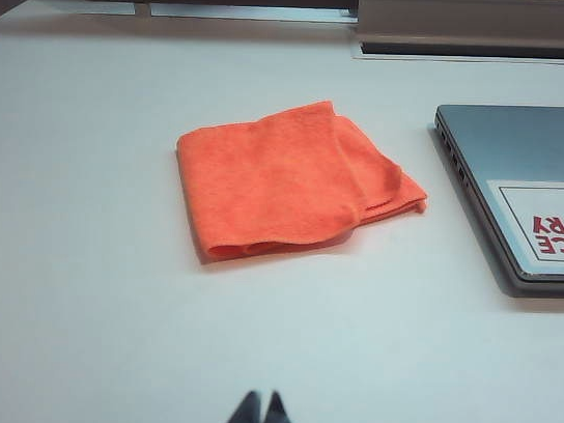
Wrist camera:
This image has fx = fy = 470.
Q: What is the depth separation between the orange rag at column 290, row 177 and the surface at column 506, row 2, the farther of the two (cm)? Answer in a sentence.
A: Along the viewing axis, the surface at column 506, row 2 lies beyond the orange rag at column 290, row 177 by 29.2 cm.
Q: If I'm looking through this camera, how far away is the silver-grey Dell laptop at column 550, row 190 (cm)? Answer in a sentence.
A: The camera sees the silver-grey Dell laptop at column 550, row 190 at a depth of 32.8 cm.
Q: Of the two, the surface at column 487, row 129 and the surface at column 117, row 329, which is closest to the camera? Answer in a sentence.
A: For the surface at column 487, row 129 versus the surface at column 117, row 329, closer to the camera is the surface at column 117, row 329.
Q: Measure how far the surface at column 376, row 334 and the silver-grey Dell laptop at column 550, row 190 are from each other. Give it in cm. Answer in a sentence.
A: Taking depth into account, the surface at column 376, row 334 and the silver-grey Dell laptop at column 550, row 190 are 17.8 cm apart.
Q: please estimate depth for the surface at column 314, row 255
Give it in cm. Answer in a sentence.
A: In camera coordinates, the surface at column 314, row 255 has a depth of 30.4 cm.
Q: Range to the surface at column 376, row 334 (cm)? Answer in a sentence.
A: The surface at column 376, row 334 sits 25.3 cm from the camera.
Q: Distance from the surface at column 117, row 329 to the orange rag at column 290, row 177 (cm)? Answer in a sentence.
A: distance from the orange rag at column 290, row 177 to the surface at column 117, row 329 is roughly 16.1 cm
